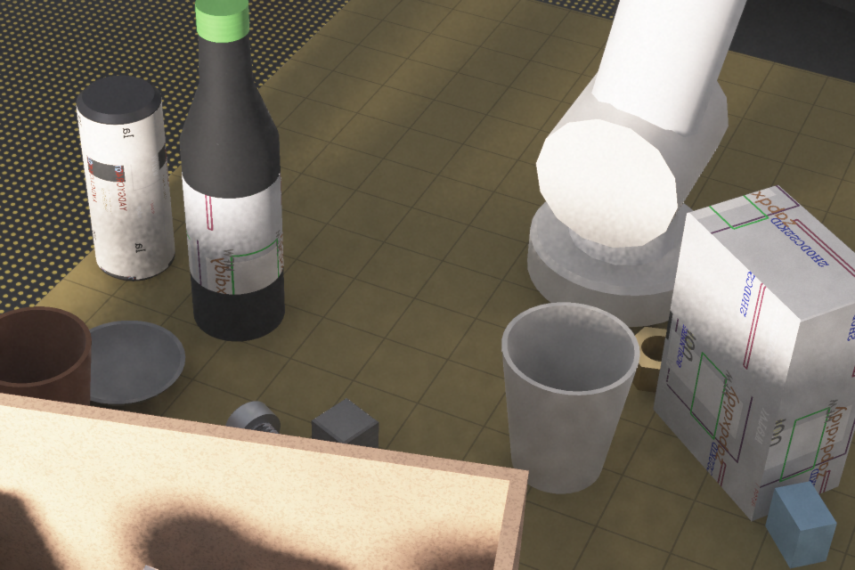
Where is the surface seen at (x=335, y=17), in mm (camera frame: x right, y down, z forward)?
(-78, -226, 1342)

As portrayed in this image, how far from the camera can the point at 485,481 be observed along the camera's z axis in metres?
0.71

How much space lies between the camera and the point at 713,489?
0.94 metres

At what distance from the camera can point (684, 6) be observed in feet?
2.99

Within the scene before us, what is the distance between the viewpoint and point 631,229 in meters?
1.00

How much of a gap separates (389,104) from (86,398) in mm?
426

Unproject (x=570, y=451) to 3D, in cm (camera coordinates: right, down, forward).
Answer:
(8.1, 9.4, 90.2)

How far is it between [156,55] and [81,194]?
1.251 ft

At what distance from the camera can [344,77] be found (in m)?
1.27

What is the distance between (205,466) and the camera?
28.98 inches

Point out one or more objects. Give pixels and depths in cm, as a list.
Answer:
- bowl [133, 362]: 100.2 cm
- bottle [232, 184]: 94.6 cm

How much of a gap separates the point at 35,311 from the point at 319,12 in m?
1.83

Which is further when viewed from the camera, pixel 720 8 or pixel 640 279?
pixel 640 279

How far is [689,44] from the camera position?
0.93 meters

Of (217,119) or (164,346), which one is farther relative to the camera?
(164,346)

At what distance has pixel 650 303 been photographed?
1032mm

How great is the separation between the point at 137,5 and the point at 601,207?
1.83m

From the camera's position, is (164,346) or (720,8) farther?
(164,346)
